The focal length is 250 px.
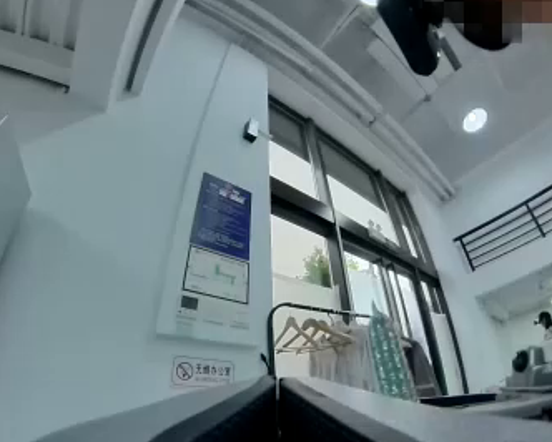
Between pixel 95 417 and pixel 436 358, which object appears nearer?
pixel 95 417

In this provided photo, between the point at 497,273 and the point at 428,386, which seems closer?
the point at 428,386

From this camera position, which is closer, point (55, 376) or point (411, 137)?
point (55, 376)

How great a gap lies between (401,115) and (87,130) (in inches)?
184.81

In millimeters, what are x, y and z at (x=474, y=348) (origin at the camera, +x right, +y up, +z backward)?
(3397, -2055, -3246)

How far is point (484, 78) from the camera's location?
11.541ft

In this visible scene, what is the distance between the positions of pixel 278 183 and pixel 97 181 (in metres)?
1.454

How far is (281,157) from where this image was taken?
110.81 inches

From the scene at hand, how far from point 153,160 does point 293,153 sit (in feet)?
6.906

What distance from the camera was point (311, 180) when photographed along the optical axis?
2.965 meters

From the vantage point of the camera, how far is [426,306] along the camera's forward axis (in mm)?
3050

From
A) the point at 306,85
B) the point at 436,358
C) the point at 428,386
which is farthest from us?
the point at 306,85

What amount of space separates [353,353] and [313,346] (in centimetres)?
22.9

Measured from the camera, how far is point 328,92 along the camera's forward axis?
3.595 m

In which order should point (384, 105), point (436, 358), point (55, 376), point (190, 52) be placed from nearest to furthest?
point (55, 376)
point (190, 52)
point (436, 358)
point (384, 105)

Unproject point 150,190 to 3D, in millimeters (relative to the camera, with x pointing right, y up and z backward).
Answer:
(-578, 152, -1101)

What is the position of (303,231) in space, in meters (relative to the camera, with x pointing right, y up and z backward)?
(0.251, -0.096, -2.293)

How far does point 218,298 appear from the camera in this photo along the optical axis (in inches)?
38.89

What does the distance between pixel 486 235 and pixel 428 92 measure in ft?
9.432

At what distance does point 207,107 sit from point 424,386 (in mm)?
2293

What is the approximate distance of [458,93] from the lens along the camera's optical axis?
3858 millimetres

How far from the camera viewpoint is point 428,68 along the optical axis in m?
0.183

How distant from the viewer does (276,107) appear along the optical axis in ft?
11.462
